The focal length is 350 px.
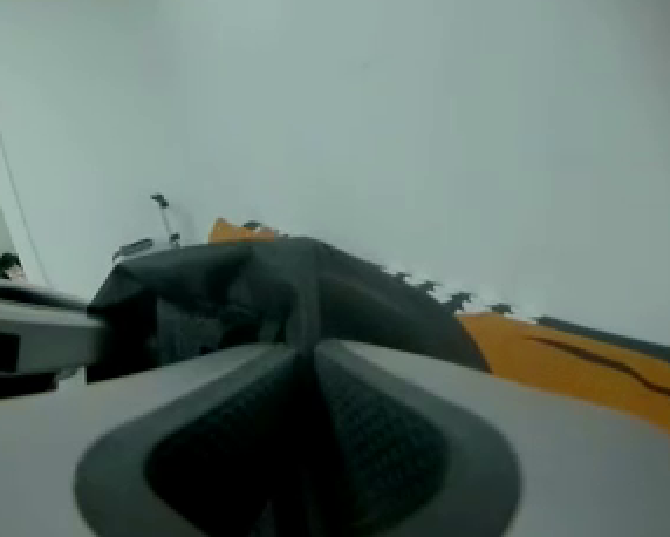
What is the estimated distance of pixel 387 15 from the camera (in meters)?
0.410

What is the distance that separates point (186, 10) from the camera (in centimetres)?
99.1

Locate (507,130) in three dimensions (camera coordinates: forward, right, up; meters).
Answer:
(0.368, 0.203, 0.150)

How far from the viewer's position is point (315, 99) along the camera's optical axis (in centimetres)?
63.6

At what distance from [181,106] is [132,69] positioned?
54.1 cm

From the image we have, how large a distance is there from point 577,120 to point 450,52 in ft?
0.568

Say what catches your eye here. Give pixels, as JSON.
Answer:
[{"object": "backpack", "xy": [247, 284]}]

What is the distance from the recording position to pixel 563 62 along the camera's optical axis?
0.279 meters

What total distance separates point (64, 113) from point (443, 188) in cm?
194.7

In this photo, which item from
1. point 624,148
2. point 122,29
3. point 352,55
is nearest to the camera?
point 624,148

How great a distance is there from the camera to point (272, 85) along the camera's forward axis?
0.739 m

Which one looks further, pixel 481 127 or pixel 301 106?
pixel 301 106

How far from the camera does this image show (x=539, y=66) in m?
0.300

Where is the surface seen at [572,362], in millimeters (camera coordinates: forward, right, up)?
(313, 221, -98)

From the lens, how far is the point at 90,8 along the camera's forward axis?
130.8 cm

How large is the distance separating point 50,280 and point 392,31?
2022mm

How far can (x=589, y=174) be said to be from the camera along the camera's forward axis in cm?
31.8
